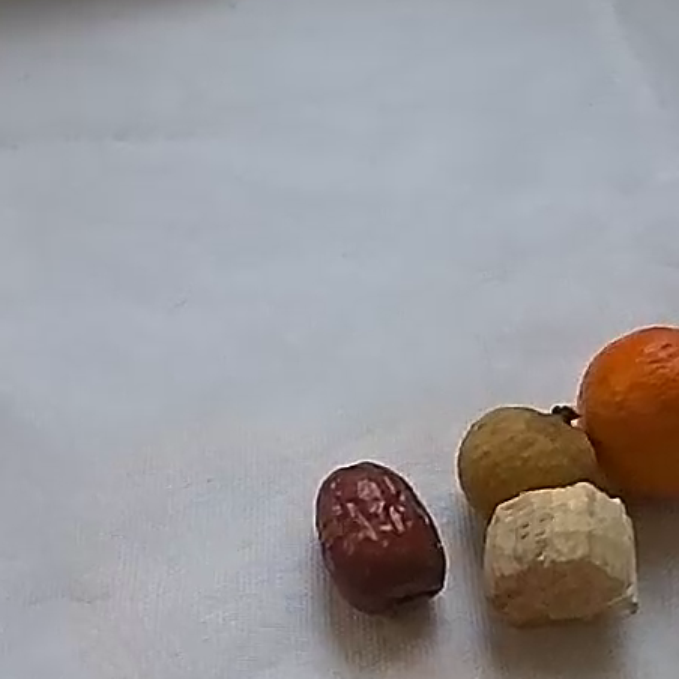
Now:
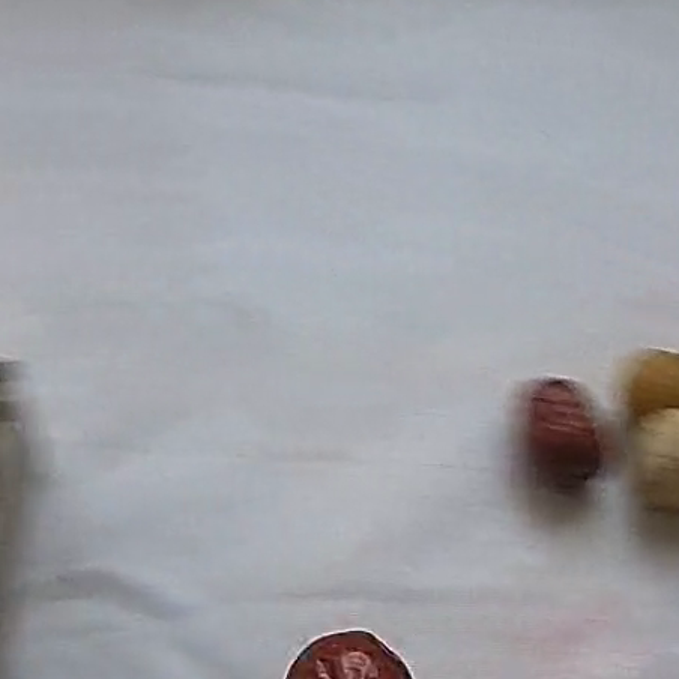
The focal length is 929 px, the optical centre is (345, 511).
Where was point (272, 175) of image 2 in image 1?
[47, 244]
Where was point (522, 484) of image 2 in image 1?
[329, 611]
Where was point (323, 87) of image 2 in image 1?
[120, 133]
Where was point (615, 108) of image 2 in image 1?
[479, 108]
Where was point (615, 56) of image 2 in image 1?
[482, 49]
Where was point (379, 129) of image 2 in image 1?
[180, 172]
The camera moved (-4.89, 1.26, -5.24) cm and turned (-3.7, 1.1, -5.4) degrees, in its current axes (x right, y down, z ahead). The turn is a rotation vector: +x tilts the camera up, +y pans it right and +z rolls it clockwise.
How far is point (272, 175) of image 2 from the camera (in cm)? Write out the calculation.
Same point in image 1: (47, 244)
Lens distortion: too large to triangulate
Depth by eye: about 26.0 cm
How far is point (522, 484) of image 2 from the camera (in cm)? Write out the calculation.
Same point in image 1: (329, 611)
Lens distortion: small
Without the rotation = (329, 611) rotated by (3.7, -1.1, 5.4) degrees = (305, 548)
Parallax in x = 305 - 522 = -217 px
Pixels from centre = 305 - 345 = -40 px
Depth = (focal length * move right - pixels from centre * move ahead) / parallax = (929 * (-4.89) - (-40) * (-5.24)) / (-217) = (-4542.81 - 209.6) / (-217) = -4752.41 / (-217) = 21.9 cm
